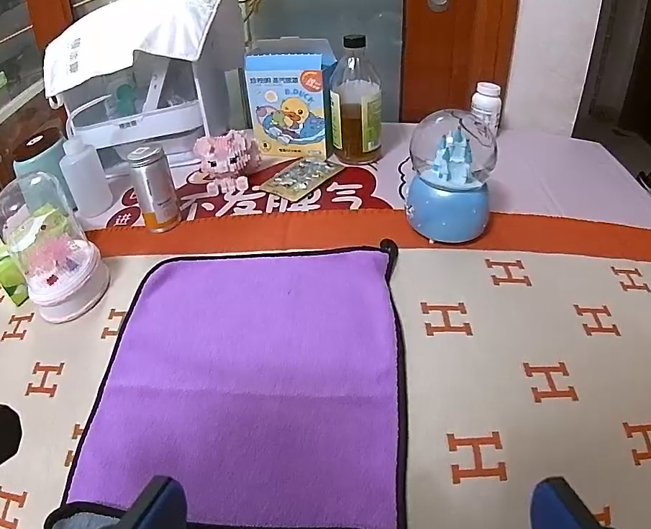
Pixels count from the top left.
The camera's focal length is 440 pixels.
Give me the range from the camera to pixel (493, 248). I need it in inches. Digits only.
19.7
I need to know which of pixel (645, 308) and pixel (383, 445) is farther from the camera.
pixel (645, 308)
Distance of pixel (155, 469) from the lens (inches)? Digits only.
12.4
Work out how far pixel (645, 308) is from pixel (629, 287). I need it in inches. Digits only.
1.4
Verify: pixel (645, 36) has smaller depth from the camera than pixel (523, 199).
no
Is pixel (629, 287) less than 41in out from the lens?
yes
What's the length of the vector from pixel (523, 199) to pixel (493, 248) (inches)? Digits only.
5.5
